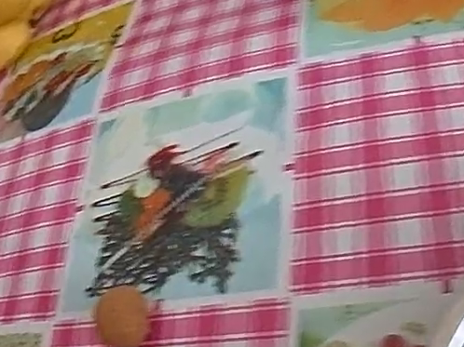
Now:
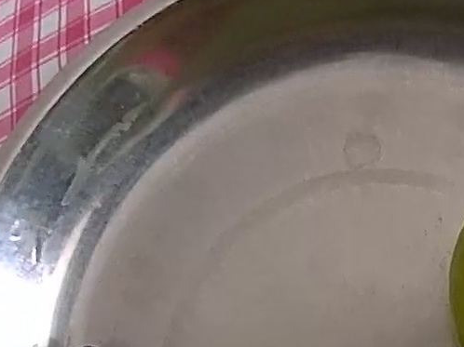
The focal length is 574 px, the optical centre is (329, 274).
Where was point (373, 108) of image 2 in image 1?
out of view
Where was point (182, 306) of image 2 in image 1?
out of view
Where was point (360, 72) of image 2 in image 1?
out of view
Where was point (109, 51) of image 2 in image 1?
out of view
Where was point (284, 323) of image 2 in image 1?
out of view
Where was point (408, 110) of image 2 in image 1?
out of view
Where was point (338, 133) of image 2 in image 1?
out of view
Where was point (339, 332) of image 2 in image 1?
out of view
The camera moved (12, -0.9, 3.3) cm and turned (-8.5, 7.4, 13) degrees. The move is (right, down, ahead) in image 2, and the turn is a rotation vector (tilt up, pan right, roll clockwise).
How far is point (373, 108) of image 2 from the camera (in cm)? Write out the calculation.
In image 1: out of view, so can't triangulate
Depth: about 15.5 cm
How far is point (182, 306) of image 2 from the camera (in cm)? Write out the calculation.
In image 1: out of view, so can't triangulate
Depth: about 15.7 cm
